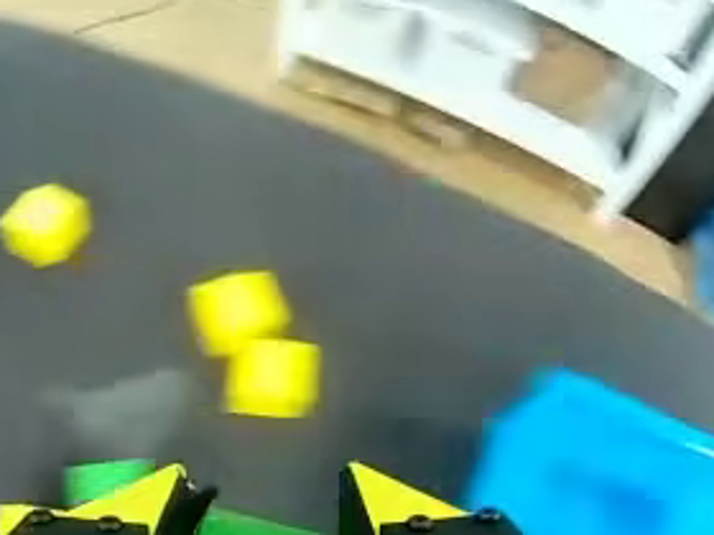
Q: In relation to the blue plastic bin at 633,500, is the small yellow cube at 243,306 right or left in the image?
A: left
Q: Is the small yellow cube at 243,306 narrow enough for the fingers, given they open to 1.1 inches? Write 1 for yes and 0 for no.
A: 0
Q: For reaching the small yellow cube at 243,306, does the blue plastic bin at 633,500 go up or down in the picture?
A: up
